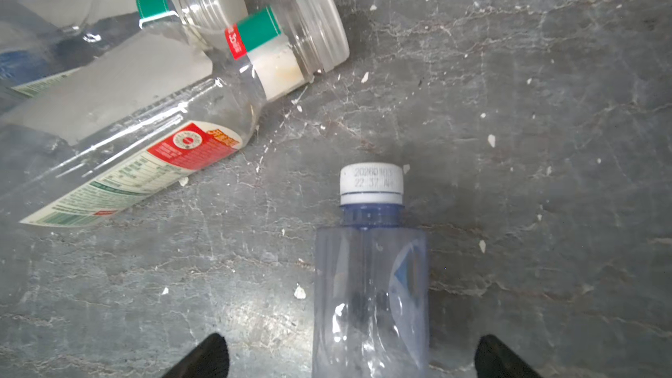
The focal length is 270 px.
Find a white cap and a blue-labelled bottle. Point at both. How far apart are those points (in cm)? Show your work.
White cap: at (371, 181), depth ~ 12.3 cm
Blue-labelled bottle: at (371, 288), depth ~ 11.0 cm
Offset in the image plane ~ 4.1 cm
Depth offset = 12.3 - 11.0 = 1.3 cm
Distance = sqrt(offset in the image plane**2 + depth offset**2) = sqrt(4.1**2 + 1.3**2) = 4.3 cm
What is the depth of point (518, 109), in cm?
15.4
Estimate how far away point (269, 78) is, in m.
0.150
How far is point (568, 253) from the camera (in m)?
0.142
